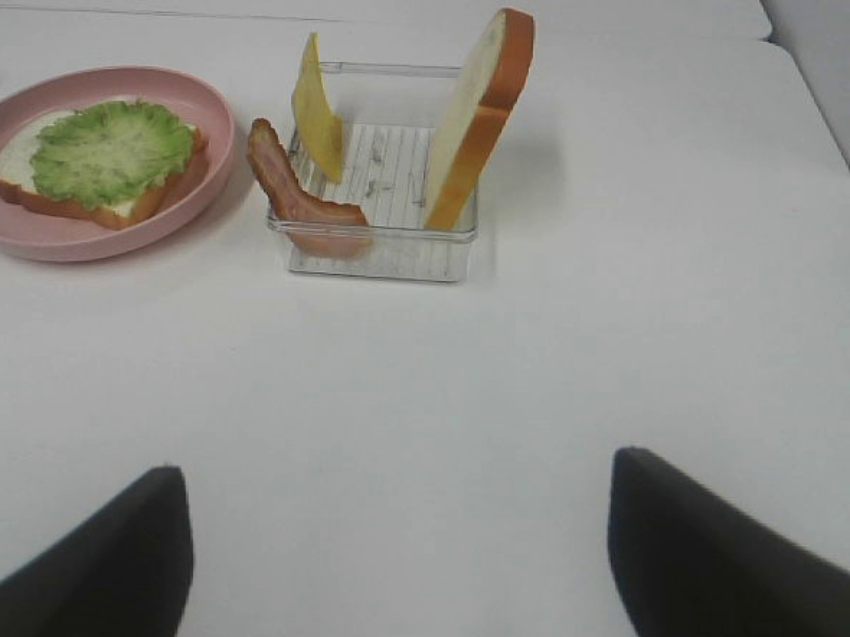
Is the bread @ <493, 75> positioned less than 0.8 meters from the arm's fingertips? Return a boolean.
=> true
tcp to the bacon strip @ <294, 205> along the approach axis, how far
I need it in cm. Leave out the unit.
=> 35.2
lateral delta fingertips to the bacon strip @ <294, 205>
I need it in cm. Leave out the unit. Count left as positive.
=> 5.3
